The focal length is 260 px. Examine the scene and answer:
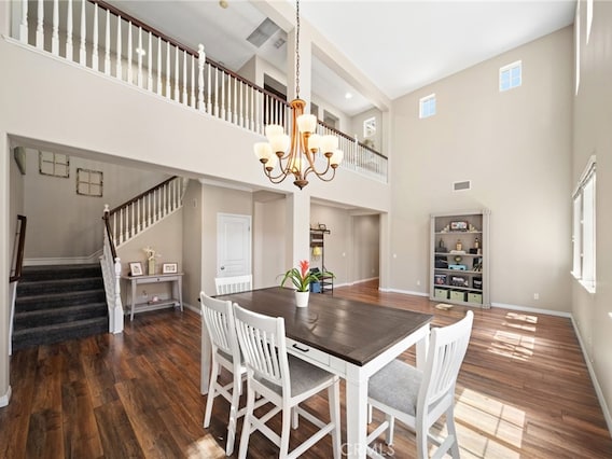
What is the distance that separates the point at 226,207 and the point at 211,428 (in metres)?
4.27

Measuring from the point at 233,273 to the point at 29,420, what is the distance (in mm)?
3771

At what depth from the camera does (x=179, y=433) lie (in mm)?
1959

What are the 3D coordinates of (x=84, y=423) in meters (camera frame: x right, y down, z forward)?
(-1.72, 1.51, 2.08)

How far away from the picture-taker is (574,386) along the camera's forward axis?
2.57 meters

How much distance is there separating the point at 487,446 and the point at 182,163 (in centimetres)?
401

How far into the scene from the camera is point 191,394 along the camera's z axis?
2439 millimetres

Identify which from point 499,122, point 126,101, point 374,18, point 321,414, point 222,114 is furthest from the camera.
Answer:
point 499,122

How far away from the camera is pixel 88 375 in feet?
9.20

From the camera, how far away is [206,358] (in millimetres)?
2432

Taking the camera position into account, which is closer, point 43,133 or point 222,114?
point 43,133

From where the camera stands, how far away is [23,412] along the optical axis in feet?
7.25

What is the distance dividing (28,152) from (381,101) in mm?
7955

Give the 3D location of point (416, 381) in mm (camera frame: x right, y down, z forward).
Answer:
(684, 941, 1612)

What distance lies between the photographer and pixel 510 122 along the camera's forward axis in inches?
220

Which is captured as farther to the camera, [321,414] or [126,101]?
[126,101]

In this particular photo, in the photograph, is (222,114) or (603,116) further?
(222,114)

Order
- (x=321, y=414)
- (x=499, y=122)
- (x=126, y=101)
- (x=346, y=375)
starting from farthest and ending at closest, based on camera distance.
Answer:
1. (x=499, y=122)
2. (x=126, y=101)
3. (x=321, y=414)
4. (x=346, y=375)

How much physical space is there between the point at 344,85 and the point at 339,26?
2060 millimetres

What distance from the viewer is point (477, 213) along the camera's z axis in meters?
5.80

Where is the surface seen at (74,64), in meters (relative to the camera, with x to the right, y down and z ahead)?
(-2.31, -1.65, 2.67)

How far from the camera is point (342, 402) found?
2337 millimetres

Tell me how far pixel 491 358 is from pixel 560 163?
4244 millimetres
